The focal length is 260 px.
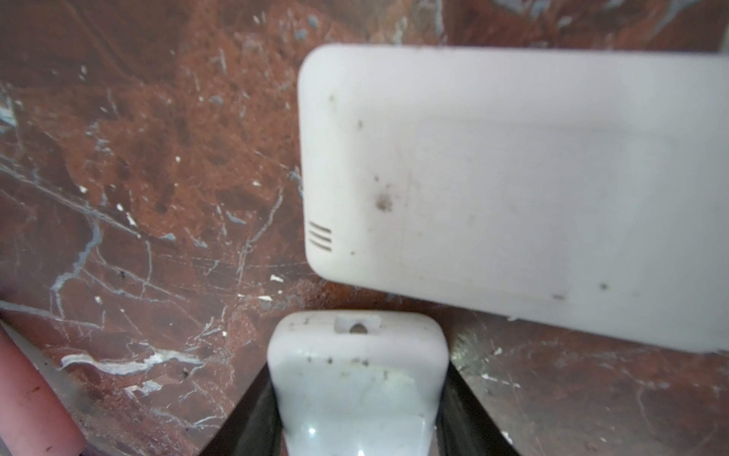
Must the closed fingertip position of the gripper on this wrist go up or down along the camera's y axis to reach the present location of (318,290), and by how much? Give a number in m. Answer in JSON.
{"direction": "up", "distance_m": 0.029}

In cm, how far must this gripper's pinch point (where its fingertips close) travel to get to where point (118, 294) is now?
11.8

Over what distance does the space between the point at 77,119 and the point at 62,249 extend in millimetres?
65

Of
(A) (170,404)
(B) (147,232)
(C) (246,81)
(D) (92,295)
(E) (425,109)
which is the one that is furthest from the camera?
(A) (170,404)

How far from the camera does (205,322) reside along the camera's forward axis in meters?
0.114

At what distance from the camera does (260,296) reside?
0.100 metres

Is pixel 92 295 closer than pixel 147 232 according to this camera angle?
No

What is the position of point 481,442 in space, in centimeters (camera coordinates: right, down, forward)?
(3.0, 5.2, 6.6)

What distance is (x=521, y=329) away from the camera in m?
0.082

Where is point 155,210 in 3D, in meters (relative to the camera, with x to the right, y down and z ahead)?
(-0.076, -0.006, 0.094)

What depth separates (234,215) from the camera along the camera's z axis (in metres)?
0.087

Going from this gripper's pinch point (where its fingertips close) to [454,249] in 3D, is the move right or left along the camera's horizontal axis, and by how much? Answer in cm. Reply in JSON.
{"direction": "right", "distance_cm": 2.1}

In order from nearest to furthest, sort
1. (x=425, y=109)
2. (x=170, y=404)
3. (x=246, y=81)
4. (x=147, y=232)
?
(x=425, y=109)
(x=246, y=81)
(x=147, y=232)
(x=170, y=404)

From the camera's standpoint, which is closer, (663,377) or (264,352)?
(663,377)

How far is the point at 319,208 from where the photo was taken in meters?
0.062

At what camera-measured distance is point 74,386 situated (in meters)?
0.170

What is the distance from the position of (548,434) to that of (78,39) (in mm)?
199

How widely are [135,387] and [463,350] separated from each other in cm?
19.0

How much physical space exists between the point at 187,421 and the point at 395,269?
0.589ft

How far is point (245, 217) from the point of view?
3.42 inches

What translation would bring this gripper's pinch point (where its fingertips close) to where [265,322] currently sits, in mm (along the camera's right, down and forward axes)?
(-40, -14, 12)

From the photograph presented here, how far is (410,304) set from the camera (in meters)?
0.087

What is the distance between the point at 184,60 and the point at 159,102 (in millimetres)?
16

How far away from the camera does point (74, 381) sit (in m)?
0.167

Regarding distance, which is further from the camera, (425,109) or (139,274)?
(139,274)

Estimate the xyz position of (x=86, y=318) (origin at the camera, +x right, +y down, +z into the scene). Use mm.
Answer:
(-145, 44, 133)

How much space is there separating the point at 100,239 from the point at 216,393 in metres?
0.089
